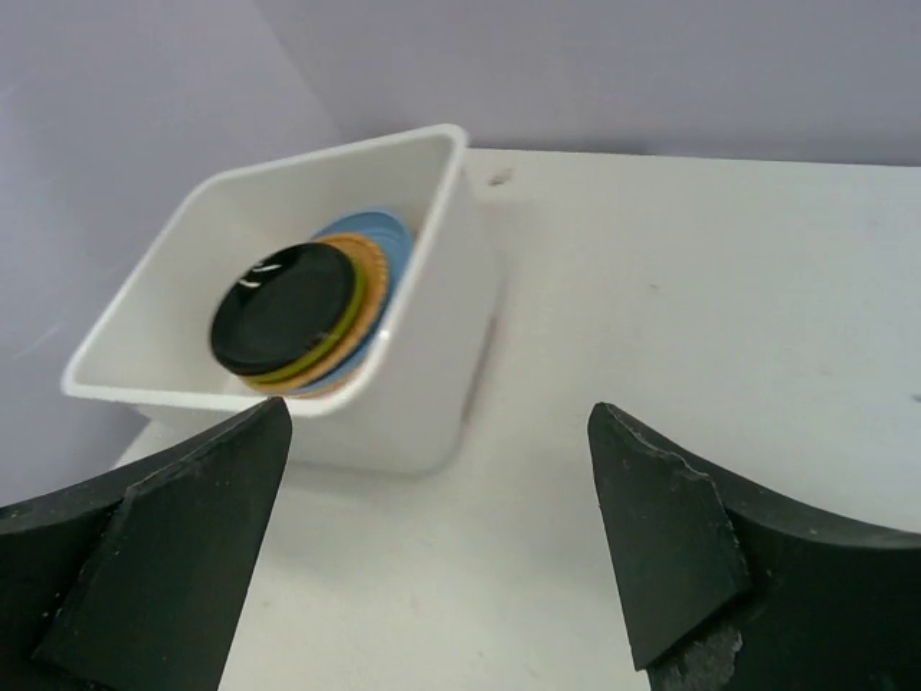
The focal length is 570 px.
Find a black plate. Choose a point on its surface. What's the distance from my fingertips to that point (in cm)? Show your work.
Where the fingertips would meet: at (436, 417), depth ≈ 14.9 cm
Black plate: at (289, 301), depth ≈ 51.3 cm
Forward = object depth - fingertip depth = 51.3 - 14.9 = 36.4 cm
Right of the fingertips ≈ -14.9 cm
Down from the fingertips ≈ -6.4 cm
Distance = √(forward² + right² + down²) = √(36.4² + (-14.9)² + (-6.4)²) = 39.8 cm
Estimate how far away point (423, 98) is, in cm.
70.4
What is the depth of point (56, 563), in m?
0.07
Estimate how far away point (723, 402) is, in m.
0.41
